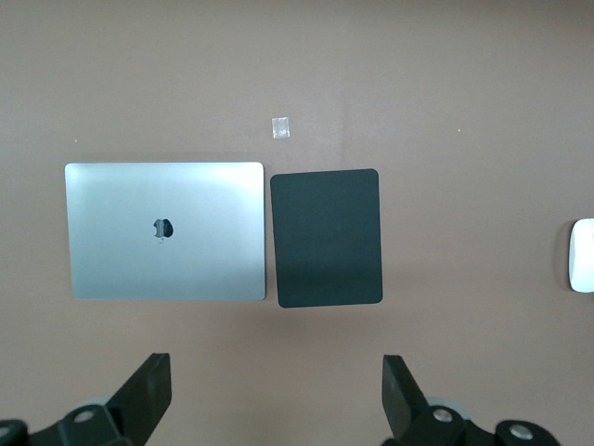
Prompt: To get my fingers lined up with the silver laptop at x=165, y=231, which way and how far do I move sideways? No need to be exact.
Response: 196mm to the left.

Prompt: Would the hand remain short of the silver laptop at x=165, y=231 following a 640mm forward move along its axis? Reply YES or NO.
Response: NO.

